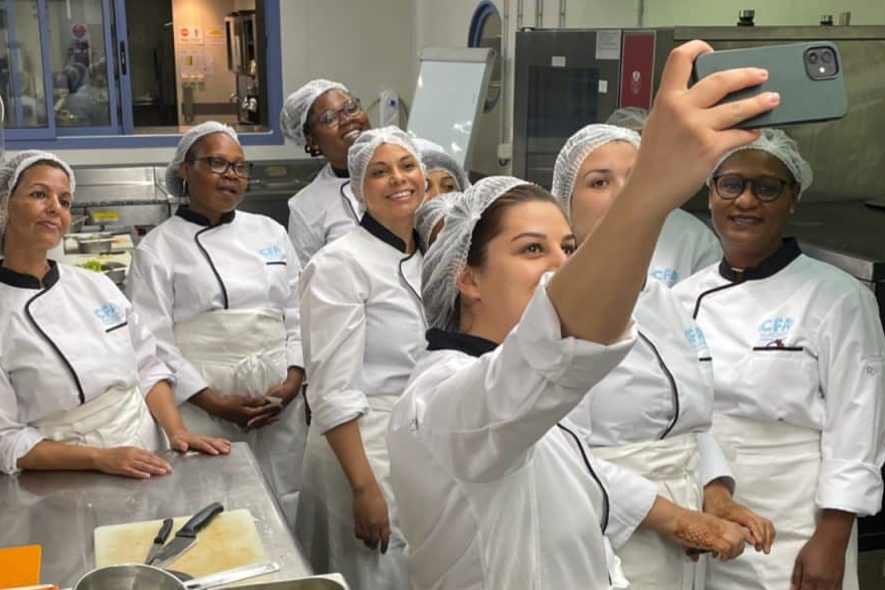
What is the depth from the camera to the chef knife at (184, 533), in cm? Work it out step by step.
Edges: (153, 565), (222, 503)
Physical size parallel to the image plane: about 17.2 cm
Size in the image = sqrt((222 - 153)^2 + (565 - 503)^2) = 93 px
Focal length: about 1020 px
Depth = focal length * physical size / size in the image = 1020 * 17.2 / 93 = 188.6 cm
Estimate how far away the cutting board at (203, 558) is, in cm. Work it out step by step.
Edges: (94, 559), (261, 537)
Physical size parallel to the image plane: about 31.3 cm
Size in the image = sqrt((261 - 94)^2 + (559 - 537)^2) = 168 px
Depth = focal length * physical size / size in the image = 1020 * 31.3 / 168 = 190.0 cm
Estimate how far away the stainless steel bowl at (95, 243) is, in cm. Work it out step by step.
Edges: (77, 245), (112, 243)
Physical size parallel to the image plane: about 15.8 cm
Size in the image = sqrt((112 - 77)^2 + (245 - 243)^2) = 35 px
Depth = focal length * physical size / size in the image = 1020 * 15.8 / 35 = 460.5 cm
